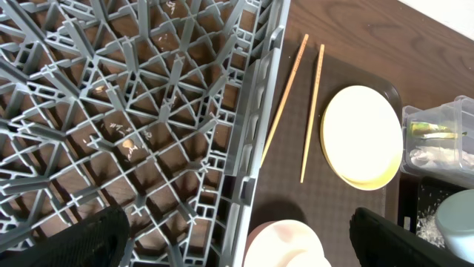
sideways move needed to align with the thin wooden chopstick at (321, 48)? Round it.
Answer: right: 14 centimetres
Along the approach direction, how far must the gripper still advance to reach the grey rack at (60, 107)? Round it.
Answer: approximately 20 centimetres
How much do the fingers need to go left or right to get in line with the grey rack? Round it.
Answer: left: 21 centimetres
would 20 centimetres of forward travel leave the gripper short of the thin wooden chopstick at (321, 48)
Answer: yes
